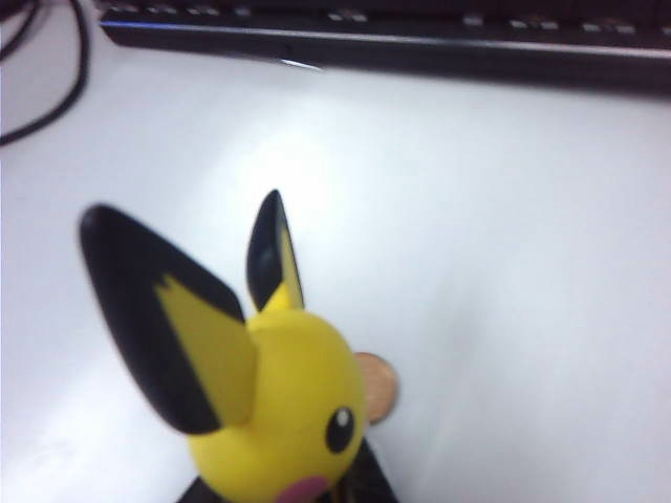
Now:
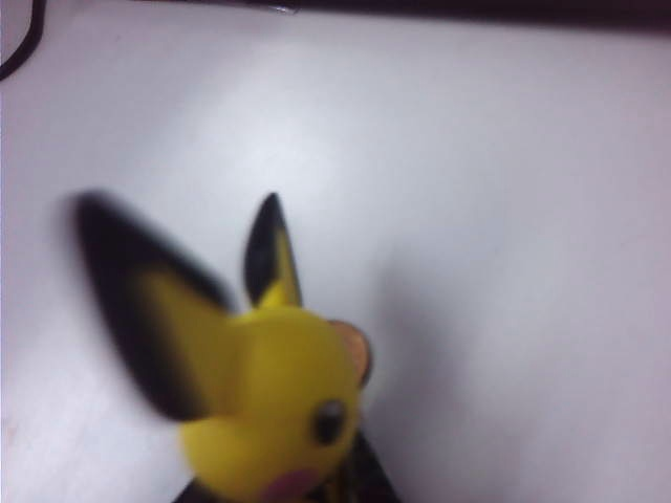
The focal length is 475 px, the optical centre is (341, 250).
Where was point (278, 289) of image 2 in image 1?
moved
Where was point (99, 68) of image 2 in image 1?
[140, 117]
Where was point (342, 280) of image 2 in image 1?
[362, 317]
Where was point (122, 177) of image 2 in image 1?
[163, 218]
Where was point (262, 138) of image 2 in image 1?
[290, 187]
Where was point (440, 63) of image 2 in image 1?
[450, 125]
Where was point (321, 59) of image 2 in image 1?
[343, 117]
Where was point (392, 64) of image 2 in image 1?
[407, 124]
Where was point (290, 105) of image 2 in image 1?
[316, 157]
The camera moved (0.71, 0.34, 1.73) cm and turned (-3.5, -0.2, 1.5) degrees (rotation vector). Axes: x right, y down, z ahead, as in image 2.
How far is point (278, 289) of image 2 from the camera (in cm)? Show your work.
Same point in image 1: it moved, so can't triangulate
Depth by eye: about 9.1 cm
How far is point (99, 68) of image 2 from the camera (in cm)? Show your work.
Same point in image 1: (140, 117)
Lens distortion: small
Without the rotation = (140, 117) rotated by (3.5, 0.2, -1.5) degrees = (134, 91)
Parallax in x = 134 - 99 = 35 px
Pixels from centre = 134 - 341 = -207 px
Depth = (focal length * move right - pixels from centre * move ahead) / parallax = (475 * 0.71 - (-207) * 1.73) / 35 = (337.25 - (-358.11)) / 35 = 695.36 / 35 = 19.9 cm
